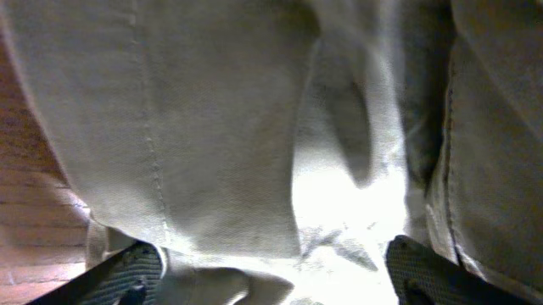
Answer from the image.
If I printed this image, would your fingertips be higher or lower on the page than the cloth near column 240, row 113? lower
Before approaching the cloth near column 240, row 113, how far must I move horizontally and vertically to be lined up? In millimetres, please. left: 10 mm, up: 43 mm
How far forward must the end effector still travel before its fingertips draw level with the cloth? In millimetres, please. about 18 mm
